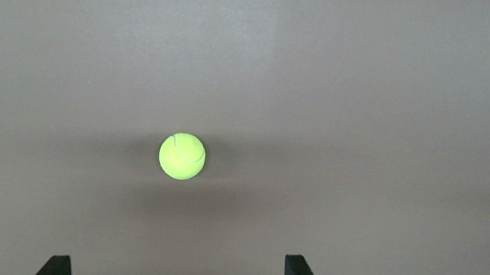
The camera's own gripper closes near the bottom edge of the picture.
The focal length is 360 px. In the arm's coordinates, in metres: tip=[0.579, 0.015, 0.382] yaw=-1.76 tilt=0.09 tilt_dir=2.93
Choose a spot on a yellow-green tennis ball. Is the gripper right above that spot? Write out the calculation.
Yellow-green tennis ball: pixel (181, 150)
Where the gripper would land: (195, 123)
Error right in the image ≈ -0.016 m
Error up in the image ≈ -0.020 m
Image right, in the arm's axes = (cos(yaw), sin(yaw)) = (cos(-1.76), sin(-1.76)) = (-0.188, -0.982)
Image up, in the arm's axes = (-sin(yaw), cos(yaw)) = (0.982, -0.188)
Move = error right × image right + error up × image up = -0.016 × (-0.188, -0.982) + (-0.020) × (0.982, -0.188) = (-0.017, 0.019) m
Target = tip + move = (0.579, 0.015) + (-0.017, 0.019) = (0.562, 0.034) m
Distance to move = √((-0.017)² + 0.019²) = 0.025 m
Lined up (within 0.02 m)? 0.025 ≥ 0.02, so no
